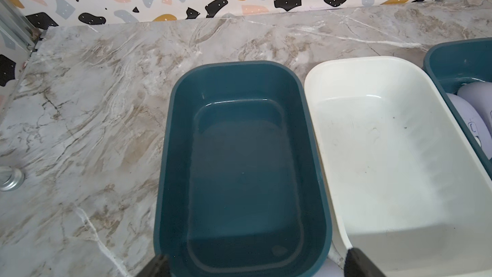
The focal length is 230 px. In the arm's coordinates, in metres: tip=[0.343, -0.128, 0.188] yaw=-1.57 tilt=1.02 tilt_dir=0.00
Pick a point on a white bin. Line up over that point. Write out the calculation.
White bin: at (418, 207)
Where the gripper would land: (253, 275)
Gap right in the image ≈ 0.201 m
Gap up in the image ≈ 0.065 m
Image right, in the arm's axes = (cos(yaw), sin(yaw)) = (cos(-1.57), sin(-1.57)) = (0.001, -1.000)
Image up, in the arm's axes = (-sin(yaw), cos(yaw)) = (1.000, 0.001)
Move = gap right × image right + gap up × image up = 0.201 × (0.001, -1.000) + 0.065 × (1.000, 0.001) = (0.065, -0.201) m
Target = tip + move = (0.343, -0.128) + (0.065, -0.201) = (0.408, -0.329) m
Distance to move = √(0.065² + (-0.201)²) = 0.211 m
Lined up before the move (within 0.02 m)? 0.211 ≥ 0.02, so no
